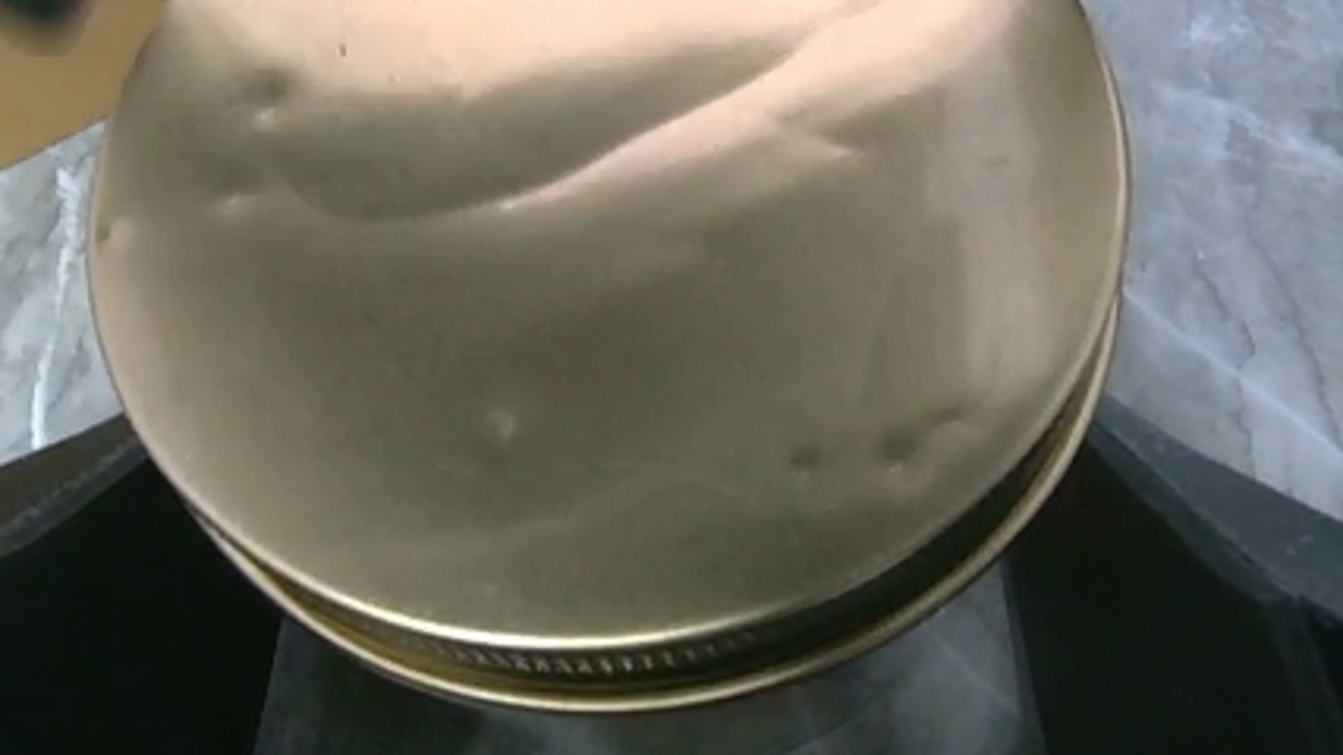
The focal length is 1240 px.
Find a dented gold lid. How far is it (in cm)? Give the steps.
Position in the image: (611, 206)
Opposite edges: (92, 242), (1124, 242)
Size in pixels = 1124 - 92 = 1032 px
Actual size ≈ 7.6 cm
Depth = focal length * actual size / size in pixels = 1240 * 7.6 / 1032 = 9.1 cm
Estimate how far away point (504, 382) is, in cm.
8.4
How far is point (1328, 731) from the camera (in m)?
0.068
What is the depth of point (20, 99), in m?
0.168
